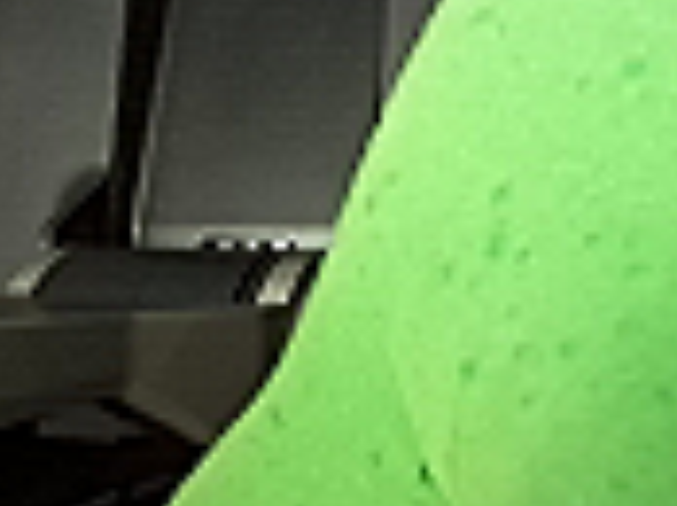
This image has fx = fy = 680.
pixel column 221, row 323 distance from lens	11.4in
pixel column 284, row 307 distance from lens	12.8in
pixel column 260, row 214 distance from lens	19.2in
